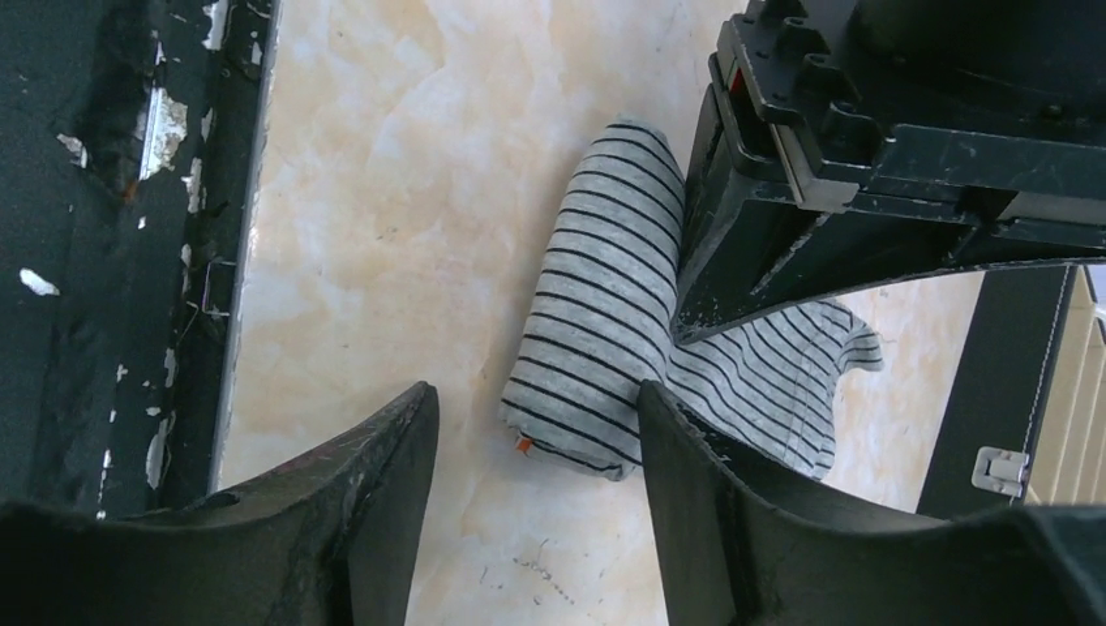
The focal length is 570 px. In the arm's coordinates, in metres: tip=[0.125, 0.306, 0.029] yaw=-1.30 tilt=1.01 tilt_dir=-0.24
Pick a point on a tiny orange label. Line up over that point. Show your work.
Tiny orange label: at (523, 445)
Going straight down, the gripper lands at: (535, 394)
Offset right in the picture ≈ 0.003 m
Offset up in the picture ≈ -0.016 m
Picture right, in the arm's axes = (cos(yaw), sin(yaw)) = (cos(-1.30), sin(-1.30)) = (0.267, -0.964)
Picture up, in the arm's axes = (-sin(yaw), cos(yaw)) = (0.964, 0.267)
Move = offset right * picture right + offset up * picture up = 0.003 * (0.267, -0.964) + (-0.016) * (0.964, 0.267) = (-0.015, -0.007) m
Goal = tip + move = (0.125, 0.306) + (-0.015, -0.007) = (0.110, 0.299) m
Distance to move = sqrt((-0.015)^2 + (-0.007)^2) = 0.017 m
Lined up before the move (within 0.02 m)? 0.017 < 0.02, so yes
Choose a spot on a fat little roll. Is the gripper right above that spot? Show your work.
Fat little roll: at (600, 326)
Going straight down, the gripper lands at: (535, 394)
Offset right in the picture ≈ 0.015 m
Offset up in the picture ≈ 0.018 m
Picture right, in the arm's axes = (cos(yaw), sin(yaw)) = (cos(-1.30), sin(-1.30)) = (0.267, -0.964)
Picture up, in the arm's axes = (-sin(yaw), cos(yaw)) = (0.964, 0.267)
Move = offset right * picture right + offset up * picture up = 0.015 * (0.267, -0.964) + 0.018 * (0.964, 0.267) = (0.021, -0.010) m
Goal = tip + move = (0.125, 0.306) + (0.021, -0.010) = (0.146, 0.296) m
Distance to move = sqrt(0.021^2 + (-0.010)^2) = 0.023 m
Lined up (within 0.02 m)? 0.023 >= 0.02, so no
